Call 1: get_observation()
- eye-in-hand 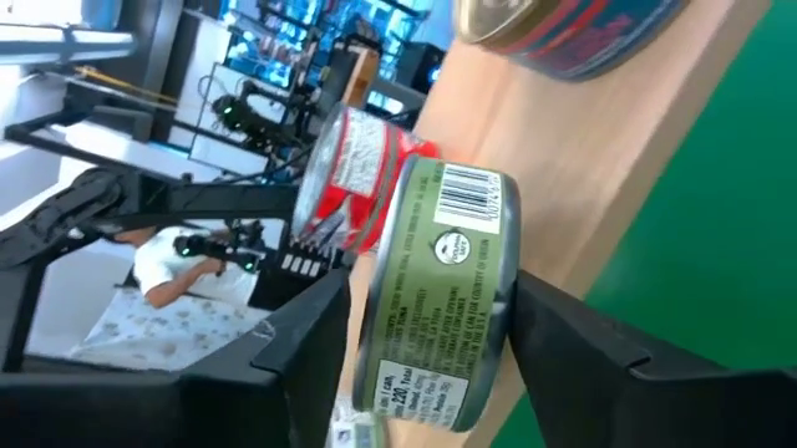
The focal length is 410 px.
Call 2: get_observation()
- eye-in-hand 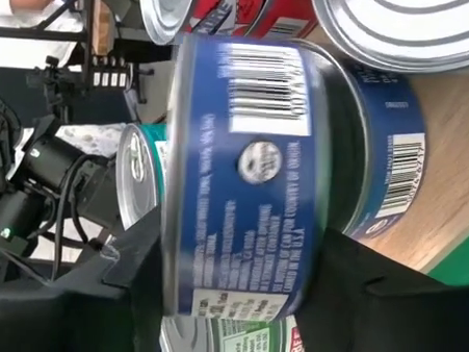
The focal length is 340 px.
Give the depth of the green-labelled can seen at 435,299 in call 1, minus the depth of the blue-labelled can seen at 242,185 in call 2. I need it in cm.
3.0 centimeters

